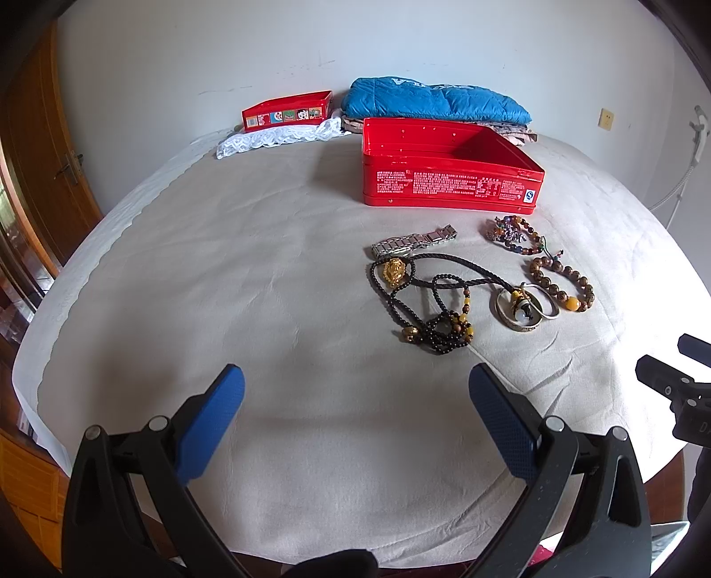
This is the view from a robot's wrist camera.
For this image, determine the depth of the gold pendant at (395, 273). -> Approximately 9.6 inches.
Estimate the distance from the camera to the spot at pixel (275, 182). -> Approximately 15.6 inches.
Give the depth of the open red tin box at (449, 178) relative to the camera. -> Approximately 11.6 inches.
I'm trying to figure out if the amber bead at (573, 304) or the red tin lid at (287, 111) is closer to the camera. Which? -> The amber bead.
Let me know the depth of the spot at pixel (415, 404). -> Approximately 6.6 inches.
